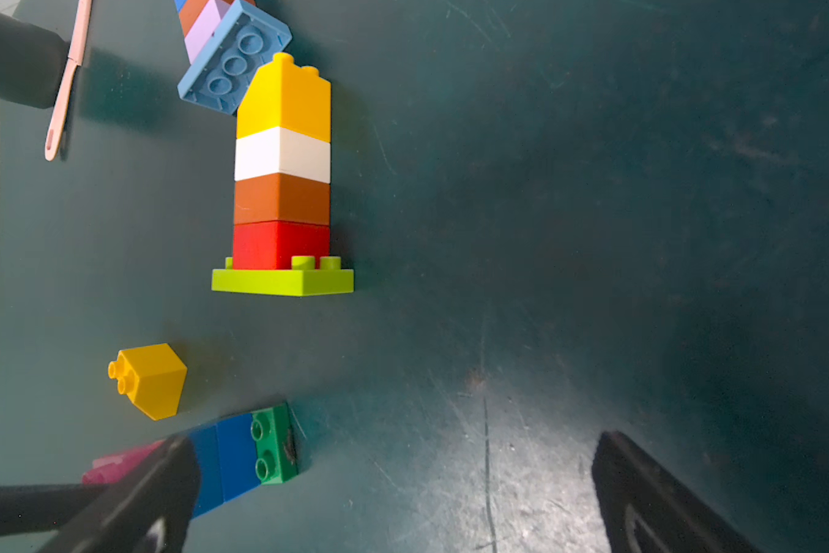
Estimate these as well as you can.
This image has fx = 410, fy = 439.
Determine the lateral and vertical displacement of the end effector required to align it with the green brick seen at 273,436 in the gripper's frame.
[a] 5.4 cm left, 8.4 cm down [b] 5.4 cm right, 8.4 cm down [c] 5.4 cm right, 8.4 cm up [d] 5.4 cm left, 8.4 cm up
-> [a]
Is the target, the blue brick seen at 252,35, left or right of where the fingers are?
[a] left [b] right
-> [a]
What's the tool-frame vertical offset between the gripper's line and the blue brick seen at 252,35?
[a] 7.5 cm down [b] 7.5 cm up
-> [b]
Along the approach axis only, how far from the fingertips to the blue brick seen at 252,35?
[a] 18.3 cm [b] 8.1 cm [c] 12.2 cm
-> [a]
